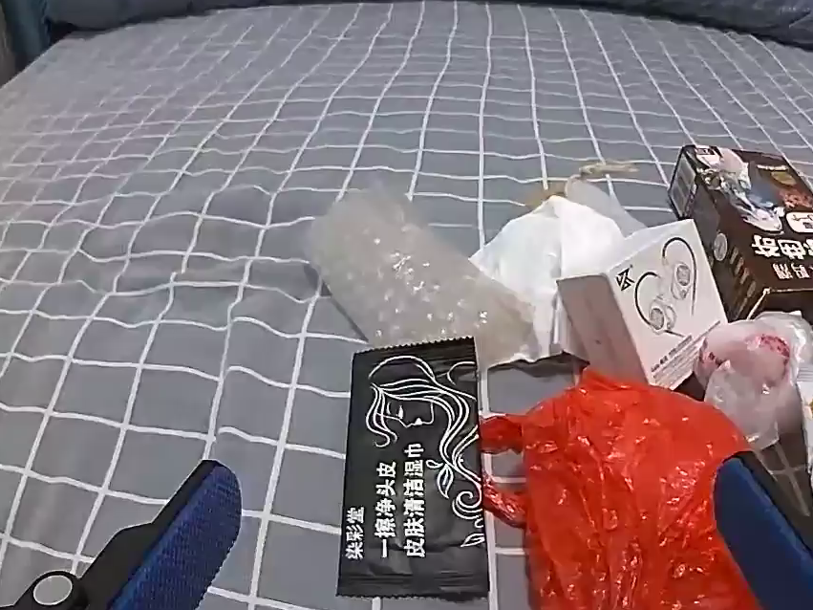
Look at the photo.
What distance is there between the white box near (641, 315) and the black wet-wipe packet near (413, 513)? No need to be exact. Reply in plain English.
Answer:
The black wet-wipe packet near (413, 513) lies at a distance from the white box near (641, 315) of about 5 inches.
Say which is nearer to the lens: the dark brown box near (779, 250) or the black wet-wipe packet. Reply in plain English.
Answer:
Depth-wise, of the dark brown box near (779, 250) and the black wet-wipe packet, the nearer is the black wet-wipe packet.
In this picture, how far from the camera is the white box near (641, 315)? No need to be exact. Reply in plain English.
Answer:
In camera coordinates, the white box near (641, 315) has a depth of 11 inches.
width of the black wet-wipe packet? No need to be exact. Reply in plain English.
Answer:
Side to side, the width of the black wet-wipe packet is about 2 inches.
